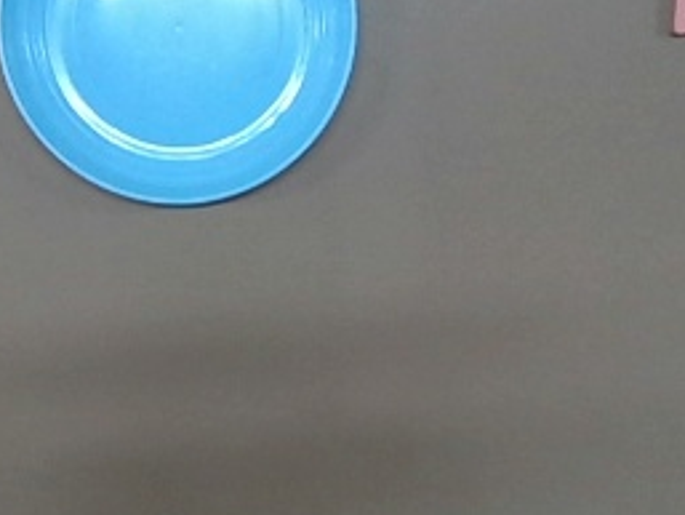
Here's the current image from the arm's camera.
- From the viewpoint of this shot, is pixel (233, 262) under 30 centimetres away? (yes/no)
- no
- From the viewpoint of this shot, is pixel (318, 332) under 30 centimetres away? (yes/no)
- no
- From the viewpoint of this shot, is pixel (497, 6) under 20 centimetres away? (yes/no)
- no
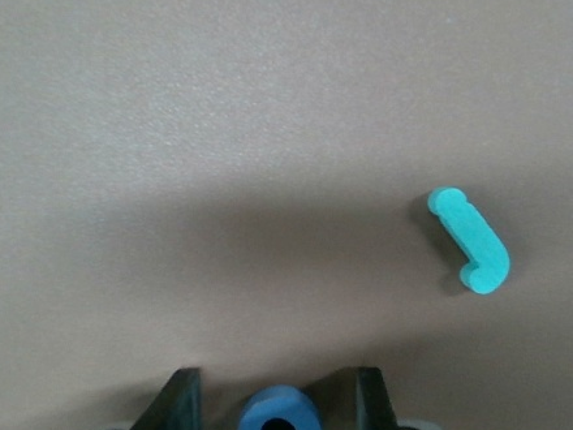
- From the viewpoint of this shot, is pixel (21, 366) under 7.1 centimetres away? (yes/no)
- no
- From the viewpoint of this shot, is pixel (195, 179) under 30 centimetres away? (yes/no)
- yes
- From the viewpoint of this shot, is pixel (227, 415) under 10 centimetres away? (yes/no)
- no
